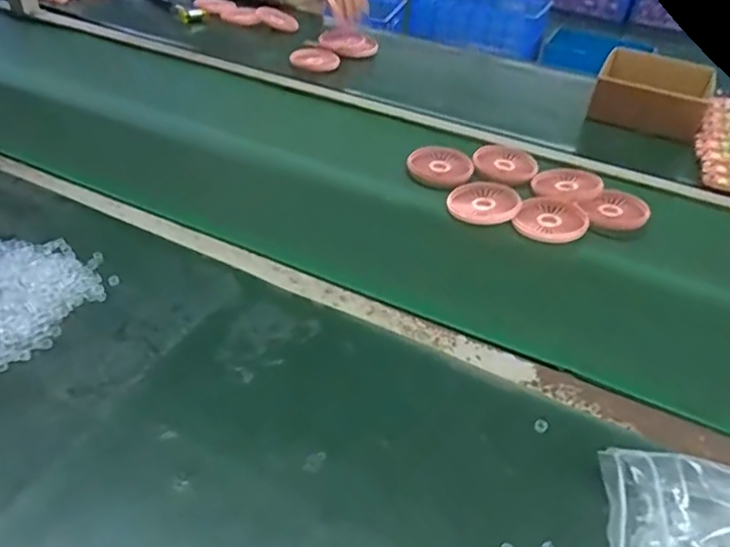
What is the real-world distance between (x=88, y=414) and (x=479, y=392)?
0.312 meters

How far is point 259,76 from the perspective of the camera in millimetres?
1074

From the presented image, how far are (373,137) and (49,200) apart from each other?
1.852 ft

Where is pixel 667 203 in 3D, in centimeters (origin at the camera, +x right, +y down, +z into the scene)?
(40.1, -9.2, 77.1)

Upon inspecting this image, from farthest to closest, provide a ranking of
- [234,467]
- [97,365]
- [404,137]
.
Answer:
[404,137], [97,365], [234,467]

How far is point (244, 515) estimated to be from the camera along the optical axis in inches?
15.53

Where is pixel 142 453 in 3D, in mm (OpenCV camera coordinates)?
(-160, 130, 419)

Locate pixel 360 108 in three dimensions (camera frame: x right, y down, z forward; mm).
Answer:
(-8, -300, 1055)

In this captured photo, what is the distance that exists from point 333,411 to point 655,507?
23.2 cm

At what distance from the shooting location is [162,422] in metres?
0.443

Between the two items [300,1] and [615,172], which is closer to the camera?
[615,172]

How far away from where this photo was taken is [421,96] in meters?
1.072

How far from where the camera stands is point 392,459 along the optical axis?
43.7 centimetres

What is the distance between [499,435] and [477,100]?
746 mm

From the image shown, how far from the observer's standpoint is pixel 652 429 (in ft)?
1.572

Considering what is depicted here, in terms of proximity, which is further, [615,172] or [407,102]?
[407,102]

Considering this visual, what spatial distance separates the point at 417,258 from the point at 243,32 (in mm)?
832

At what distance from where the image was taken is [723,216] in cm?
76.0

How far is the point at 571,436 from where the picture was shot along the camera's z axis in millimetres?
463

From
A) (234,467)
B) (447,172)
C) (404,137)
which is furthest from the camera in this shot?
(404,137)

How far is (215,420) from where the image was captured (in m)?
0.447

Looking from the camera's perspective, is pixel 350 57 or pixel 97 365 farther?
pixel 350 57

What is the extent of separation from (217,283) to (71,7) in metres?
1.171
